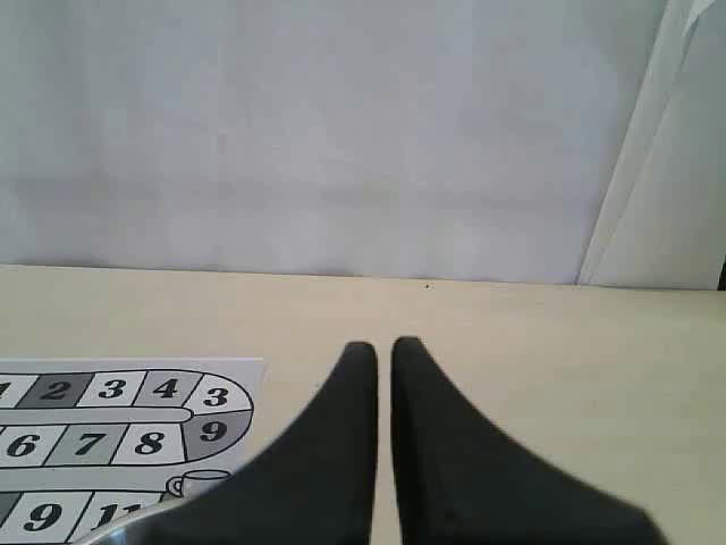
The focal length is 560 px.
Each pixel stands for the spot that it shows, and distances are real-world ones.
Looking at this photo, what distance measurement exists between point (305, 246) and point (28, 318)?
1.011ft

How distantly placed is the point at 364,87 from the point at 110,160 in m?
0.307

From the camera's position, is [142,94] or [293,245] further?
[293,245]

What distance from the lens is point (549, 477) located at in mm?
65

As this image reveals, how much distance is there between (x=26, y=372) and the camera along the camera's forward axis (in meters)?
0.505

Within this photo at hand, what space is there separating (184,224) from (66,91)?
19.1cm

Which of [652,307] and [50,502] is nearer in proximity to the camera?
[50,502]

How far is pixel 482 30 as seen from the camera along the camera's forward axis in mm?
599

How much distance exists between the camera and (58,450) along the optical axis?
421 millimetres

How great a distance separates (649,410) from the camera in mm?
501

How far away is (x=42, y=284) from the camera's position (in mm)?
661

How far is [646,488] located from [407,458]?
40.8cm

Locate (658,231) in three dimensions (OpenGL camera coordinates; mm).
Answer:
(366, 24, -696)

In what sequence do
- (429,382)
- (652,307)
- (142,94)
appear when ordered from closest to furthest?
(429,382)
(142,94)
(652,307)

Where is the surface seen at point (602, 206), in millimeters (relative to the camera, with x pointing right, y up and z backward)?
(291, 53, -682)

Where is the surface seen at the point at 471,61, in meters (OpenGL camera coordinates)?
(0.119, 0.205, -0.612)

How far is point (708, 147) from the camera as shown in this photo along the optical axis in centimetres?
65.3

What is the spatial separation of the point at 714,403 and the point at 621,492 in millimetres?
174

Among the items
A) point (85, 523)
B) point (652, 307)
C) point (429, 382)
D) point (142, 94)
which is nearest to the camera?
point (429, 382)

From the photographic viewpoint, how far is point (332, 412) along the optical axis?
0.279 feet

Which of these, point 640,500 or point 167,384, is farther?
point 167,384

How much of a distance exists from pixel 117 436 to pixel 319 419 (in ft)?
1.365

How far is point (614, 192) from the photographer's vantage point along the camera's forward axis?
0.674 meters
